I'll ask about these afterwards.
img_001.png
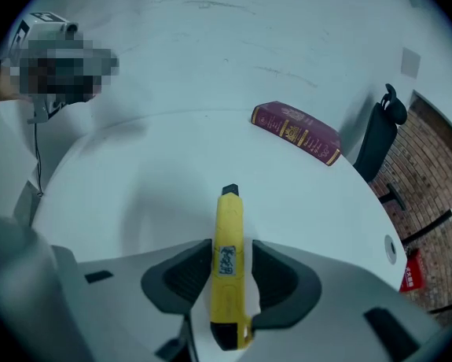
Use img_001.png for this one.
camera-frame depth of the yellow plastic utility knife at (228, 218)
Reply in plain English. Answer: Somewhere near 107 mm.
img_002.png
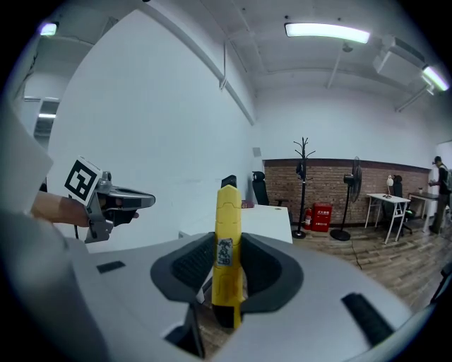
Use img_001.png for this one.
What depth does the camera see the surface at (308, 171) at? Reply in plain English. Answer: Looks like 202 mm.
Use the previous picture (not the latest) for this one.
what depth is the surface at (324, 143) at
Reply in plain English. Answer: It's roughly 199 mm from the lens.
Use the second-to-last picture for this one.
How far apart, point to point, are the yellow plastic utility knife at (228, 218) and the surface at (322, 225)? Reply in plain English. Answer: I get 144 mm.
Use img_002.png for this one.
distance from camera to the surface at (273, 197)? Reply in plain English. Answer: Looks like 2352 mm.
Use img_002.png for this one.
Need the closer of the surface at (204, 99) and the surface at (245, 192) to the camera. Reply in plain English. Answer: The surface at (204, 99) is closer.
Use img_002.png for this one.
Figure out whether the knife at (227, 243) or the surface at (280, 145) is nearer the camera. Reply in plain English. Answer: The knife at (227, 243), it seems.
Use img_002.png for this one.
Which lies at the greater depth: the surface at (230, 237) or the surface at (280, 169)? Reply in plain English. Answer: The surface at (280, 169) is farther.
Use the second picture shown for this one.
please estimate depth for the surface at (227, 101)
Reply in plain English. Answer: About 1139 mm from the camera.
